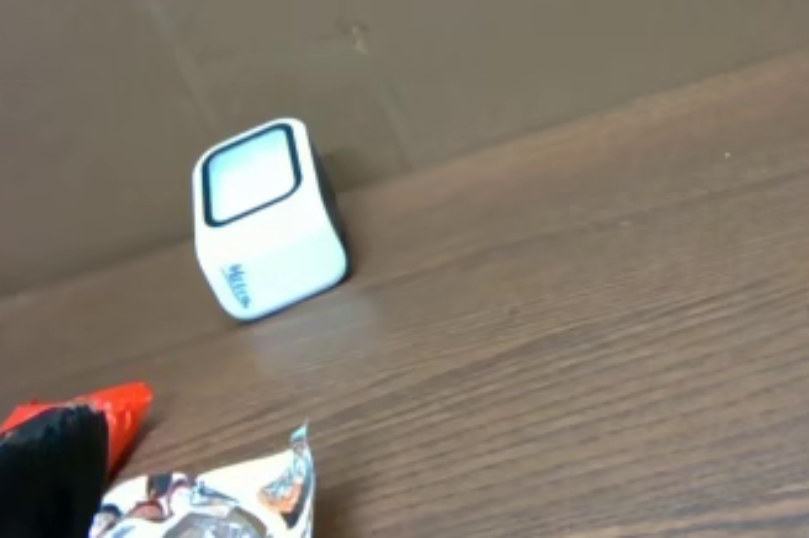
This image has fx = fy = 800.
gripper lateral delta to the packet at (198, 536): left 12 cm
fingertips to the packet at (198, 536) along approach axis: 16 cm
